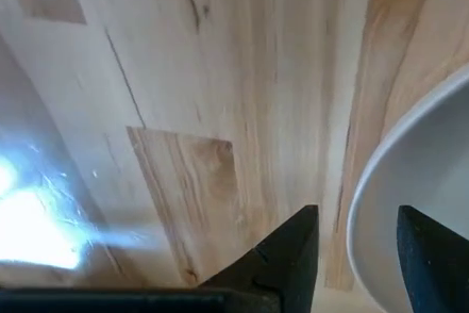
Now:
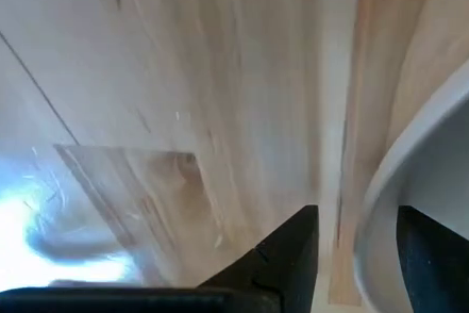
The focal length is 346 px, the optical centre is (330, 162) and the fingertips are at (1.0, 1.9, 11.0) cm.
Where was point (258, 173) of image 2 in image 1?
[279, 162]
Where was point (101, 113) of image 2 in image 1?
[168, 104]
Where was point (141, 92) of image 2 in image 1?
[201, 91]
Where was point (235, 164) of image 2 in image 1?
[261, 154]
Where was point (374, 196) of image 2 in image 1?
[367, 183]
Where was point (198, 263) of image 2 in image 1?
[218, 238]
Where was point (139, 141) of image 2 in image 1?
[192, 128]
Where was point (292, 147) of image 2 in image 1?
[308, 143]
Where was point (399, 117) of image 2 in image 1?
[388, 123]
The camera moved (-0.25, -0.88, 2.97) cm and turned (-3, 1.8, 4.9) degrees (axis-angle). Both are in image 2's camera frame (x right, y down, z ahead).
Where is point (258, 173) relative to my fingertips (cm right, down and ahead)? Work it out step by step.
Same point in image 1: (279, 162)
Lens distortion: small
With the camera's turn undone = (279, 162) rotated by (3, -1.8, -4.9) degrees = (267, 149)
Parallax in y = 149 − 173 = -24 px
Pixels from centre = 149 − 162 = -13 px
Depth = (focal length × move down − pixels from centre × move ahead) / parallax = (346 × (-0.88) − (-13) × 2.97) / (-24) = (-304.48 − (-38.61)) / (-24) = -265.87 / (-24) = 11.1 cm
Right of the camera = (x − centre x) × depth / focal length = (258 − 330) × 11.1 / 346 = -2.3 cm
Down from the camera = (y − centre y) × depth / focal length = (173 − 162) × 11.1 / 346 = 0.4 cm
Offset = (right, down, depth) − fingertips = (-2.3, 0.4, 11.1) − (1.0, 1.9, 11.0) = (-3.3, -1.5, 0.1) cm
Between the fingers? maybe
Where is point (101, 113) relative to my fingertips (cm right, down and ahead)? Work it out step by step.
Same point in image 1: (168, 104)
Lens distortion: small
With the camera's turn undone = (168, 104) rotated by (3, -1.8, -4.9) degrees = (148, 99)
Parallax in x = 148 − 101 = 47 px
Pixels from centre = 148 − 330 = -182 px
Depth = (focal length × move right − pixels from centre × move ahead) / parallax = (346 × (-0.25) − (-182) × 2.97) / 47 = (-86.5 − (-540.54)) / 47 = 454.04 / 47 = 9.7 cm
Right of the camera = (x − centre x) × depth / focal length = (101 − 330) × 9.7 / 346 = -6.4 cm
Down from the camera = (y − centre y) × depth / focal length = (113 − 162) × 9.7 / 346 = -1.4 cm
Offset = (right, down, depth) − fingertips = (-6.4, -1.4, 9.7) − (1.0, 1.9, 11.0) = (-7.4, -3.3, -1.3) cm
Between the fingers? no
